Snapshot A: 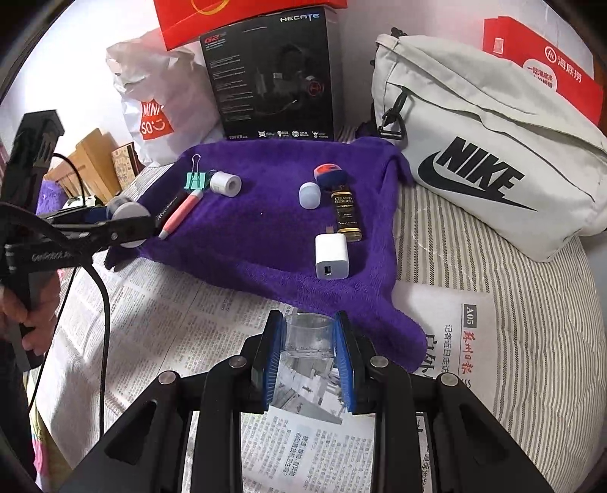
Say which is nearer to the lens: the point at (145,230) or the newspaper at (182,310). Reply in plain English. Between the point at (145,230) and the newspaper at (182,310), the one more in the foreground is the point at (145,230).
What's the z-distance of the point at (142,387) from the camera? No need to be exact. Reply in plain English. From the viewpoint of this photo, the point at (142,387) is 15 cm away.
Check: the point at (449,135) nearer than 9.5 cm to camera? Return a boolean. False
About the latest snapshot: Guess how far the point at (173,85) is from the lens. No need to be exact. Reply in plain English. From the lens, the point at (173,85) is about 26 cm away.
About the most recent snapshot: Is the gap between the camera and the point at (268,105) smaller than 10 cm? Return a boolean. False
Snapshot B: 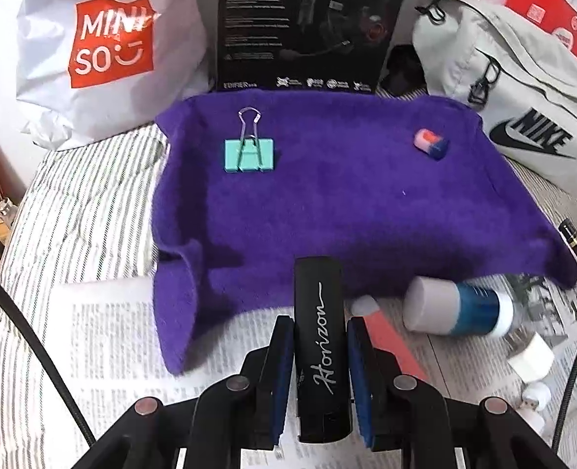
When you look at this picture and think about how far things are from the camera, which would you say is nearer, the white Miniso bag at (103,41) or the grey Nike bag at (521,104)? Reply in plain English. When the white Miniso bag at (103,41) and the grey Nike bag at (521,104) are compared by distance to the camera, the closer is the white Miniso bag.
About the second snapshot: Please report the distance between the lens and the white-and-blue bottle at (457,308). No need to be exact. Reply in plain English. The white-and-blue bottle at (457,308) appears at a camera distance of 16 cm.
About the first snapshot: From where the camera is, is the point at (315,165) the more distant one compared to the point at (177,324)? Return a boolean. True
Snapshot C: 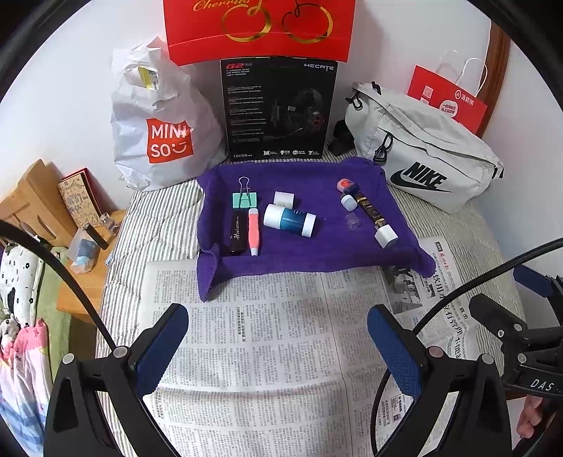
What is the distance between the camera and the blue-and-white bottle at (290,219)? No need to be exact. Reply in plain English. Looking through the camera, the blue-and-white bottle at (290,219) is about 32 cm away.
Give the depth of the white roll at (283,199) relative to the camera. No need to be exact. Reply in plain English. Looking through the camera, the white roll at (283,199) is about 35 cm away.
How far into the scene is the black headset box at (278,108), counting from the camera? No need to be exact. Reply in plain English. The camera sees the black headset box at (278,108) at a depth of 36 cm.
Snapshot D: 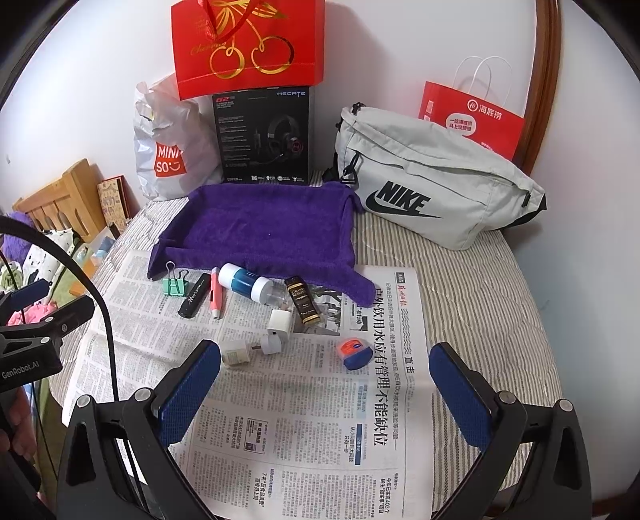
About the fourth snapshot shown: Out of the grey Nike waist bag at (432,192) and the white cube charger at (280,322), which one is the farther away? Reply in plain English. Checking the grey Nike waist bag at (432,192) against the white cube charger at (280,322), the farther from the camera turns out to be the grey Nike waist bag.
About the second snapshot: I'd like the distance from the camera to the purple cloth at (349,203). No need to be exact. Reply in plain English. From the lens, the purple cloth at (349,203) is about 24 cm away.
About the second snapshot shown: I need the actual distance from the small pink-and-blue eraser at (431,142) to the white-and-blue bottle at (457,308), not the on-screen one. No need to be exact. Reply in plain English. A straight line from the small pink-and-blue eraser at (431,142) to the white-and-blue bottle at (457,308) would be 20 cm long.
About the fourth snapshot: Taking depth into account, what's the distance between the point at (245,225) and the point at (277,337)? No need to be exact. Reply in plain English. The real-world distance between the point at (245,225) and the point at (277,337) is approximately 25 cm.
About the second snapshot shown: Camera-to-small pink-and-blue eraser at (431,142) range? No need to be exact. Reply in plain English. Relative to the camera, the small pink-and-blue eraser at (431,142) sits at a depth of 28 cm.
